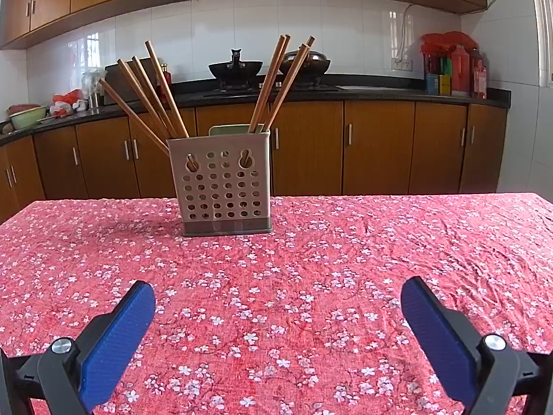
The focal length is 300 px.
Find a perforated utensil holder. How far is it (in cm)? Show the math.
Pixel: (222, 176)
Edge pixels: (175, 187), (269, 182)
Span in pixels = sqrt((269 - 175)^2 + (187 - 182)^2) = 94 px
Actual span ≈ 12.8 cm
Distance = focal length * actual span / span in pixels = 300 * 12.8 / 94 = 40.9 cm
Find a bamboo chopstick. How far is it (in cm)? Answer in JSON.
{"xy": [179, 126], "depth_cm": 34.7}
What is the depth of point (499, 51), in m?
1.419
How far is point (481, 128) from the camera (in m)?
1.503
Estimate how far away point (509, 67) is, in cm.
136.6
